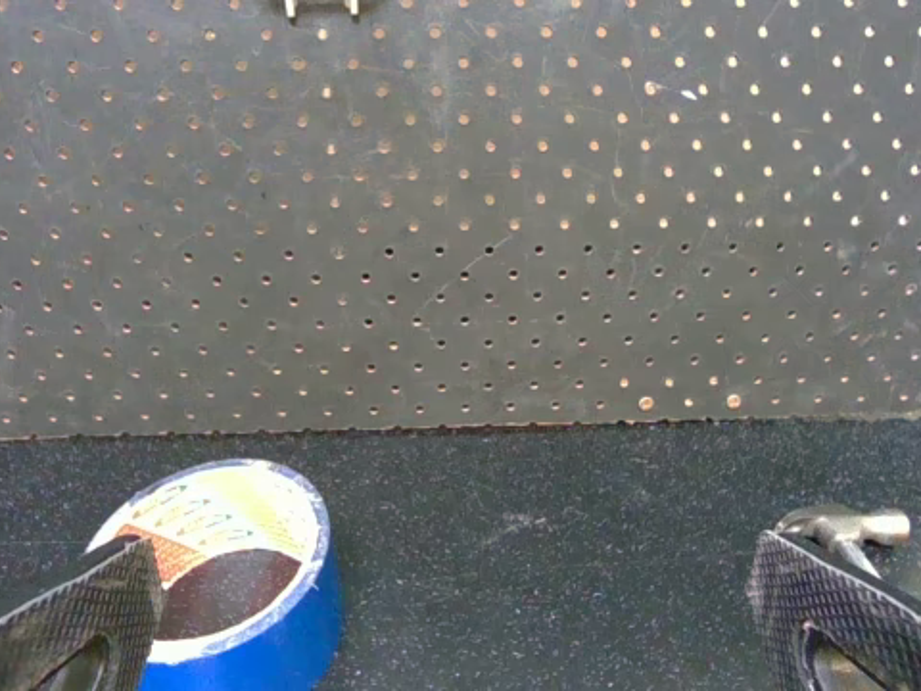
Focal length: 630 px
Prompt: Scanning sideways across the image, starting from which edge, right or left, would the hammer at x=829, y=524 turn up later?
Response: Left

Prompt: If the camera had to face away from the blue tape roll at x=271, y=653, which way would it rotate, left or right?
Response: Right

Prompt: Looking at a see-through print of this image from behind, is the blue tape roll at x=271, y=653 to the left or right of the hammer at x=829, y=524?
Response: Right

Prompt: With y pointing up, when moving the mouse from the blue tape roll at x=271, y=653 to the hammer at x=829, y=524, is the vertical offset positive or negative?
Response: Positive

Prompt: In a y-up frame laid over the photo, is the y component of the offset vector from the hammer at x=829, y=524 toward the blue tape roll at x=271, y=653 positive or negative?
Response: Negative

